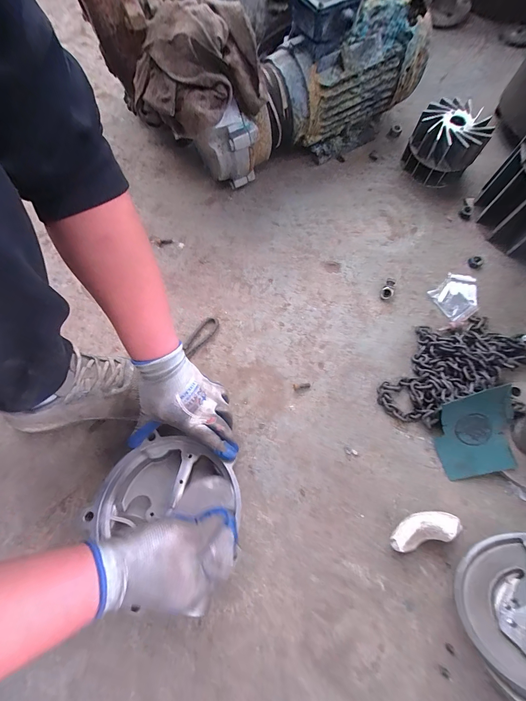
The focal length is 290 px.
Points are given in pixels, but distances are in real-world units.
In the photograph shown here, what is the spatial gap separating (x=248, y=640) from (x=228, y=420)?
31.2 cm

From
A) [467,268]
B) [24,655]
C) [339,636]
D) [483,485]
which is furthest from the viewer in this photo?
[467,268]

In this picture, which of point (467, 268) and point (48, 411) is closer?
point (48, 411)

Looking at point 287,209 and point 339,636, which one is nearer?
point 339,636

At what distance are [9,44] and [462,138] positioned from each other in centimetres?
72.9

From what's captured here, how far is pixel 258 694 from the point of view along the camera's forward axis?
15.43 inches

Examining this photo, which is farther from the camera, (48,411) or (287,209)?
(287,209)

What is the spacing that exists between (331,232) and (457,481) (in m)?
0.524

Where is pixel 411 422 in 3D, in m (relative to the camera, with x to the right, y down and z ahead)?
(0.257, 0.124, 0.494)

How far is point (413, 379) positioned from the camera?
0.507 meters

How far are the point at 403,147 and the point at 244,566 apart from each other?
90.9 centimetres

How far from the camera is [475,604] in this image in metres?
0.375

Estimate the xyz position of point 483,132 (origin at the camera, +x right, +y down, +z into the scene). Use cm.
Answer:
(44.3, -43.7, 57.3)

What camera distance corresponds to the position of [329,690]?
393 mm

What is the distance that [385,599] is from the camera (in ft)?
1.372

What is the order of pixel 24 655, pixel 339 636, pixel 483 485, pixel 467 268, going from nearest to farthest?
pixel 24 655
pixel 339 636
pixel 483 485
pixel 467 268

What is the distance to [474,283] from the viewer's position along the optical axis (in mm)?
578

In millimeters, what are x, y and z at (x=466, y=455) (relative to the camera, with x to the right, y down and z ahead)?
(335, 173, 470)

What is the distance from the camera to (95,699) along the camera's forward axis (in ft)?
1.292

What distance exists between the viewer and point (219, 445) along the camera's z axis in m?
0.424

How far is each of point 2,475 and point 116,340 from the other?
29.2 centimetres

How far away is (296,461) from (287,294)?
0.315m

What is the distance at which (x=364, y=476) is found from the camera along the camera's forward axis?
473 mm
